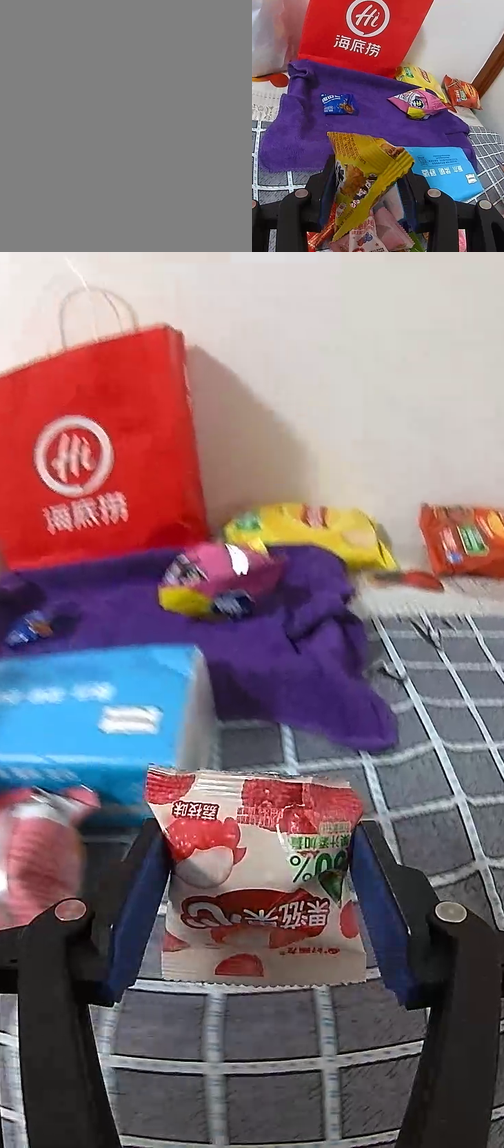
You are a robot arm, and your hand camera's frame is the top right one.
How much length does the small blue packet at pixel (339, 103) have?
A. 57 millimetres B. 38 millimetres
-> A. 57 millimetres
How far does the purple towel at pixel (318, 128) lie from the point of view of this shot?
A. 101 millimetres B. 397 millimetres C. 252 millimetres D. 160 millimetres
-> C. 252 millimetres
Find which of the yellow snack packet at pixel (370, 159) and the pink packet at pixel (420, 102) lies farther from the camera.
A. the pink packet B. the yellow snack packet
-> A. the pink packet
